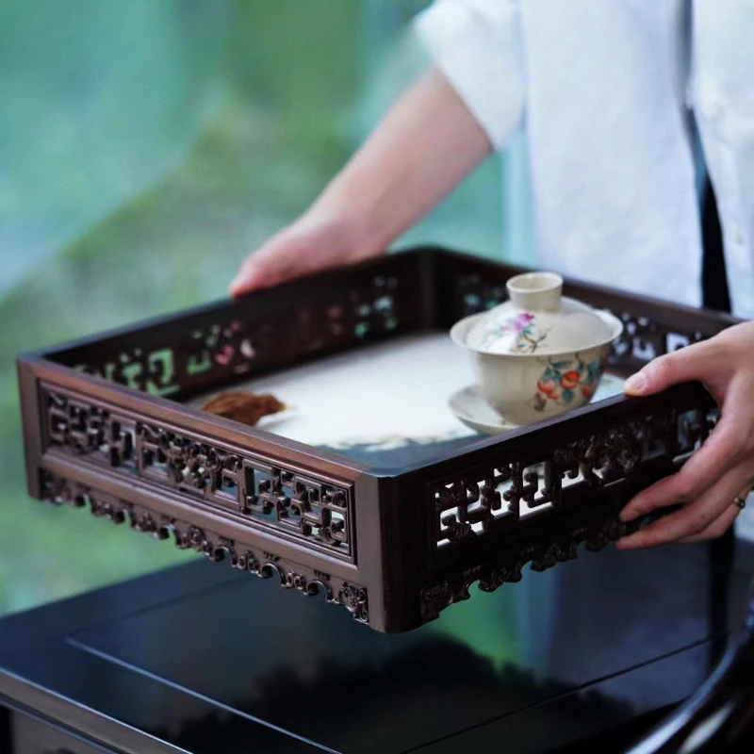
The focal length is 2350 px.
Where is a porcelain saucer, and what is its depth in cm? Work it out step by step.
Position in the image: (497, 423)
Edge pixels: (453, 414), (621, 387)
Size in pixels = sqrt((621 - 453)^2 + (414 - 387)^2) = 170 px
True size ≈ 10.1 cm
Distance from the camera = focal length * true size / size in pixels = 2350 * 10.1 / 170 = 139.6 cm
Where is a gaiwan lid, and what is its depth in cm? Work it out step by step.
Position in the image: (541, 319)
Edge pixels: (469, 331), (614, 319)
Size in pixels = sqrt((614 - 469)^2 + (331 - 319)^2) = 145 px
True size ≈ 8.5 cm
Distance from the camera = focal length * true size / size in pixels = 2350 * 8.5 / 145 = 137.8 cm
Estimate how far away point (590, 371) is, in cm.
135.7
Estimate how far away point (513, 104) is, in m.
1.680
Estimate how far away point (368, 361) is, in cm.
153.7
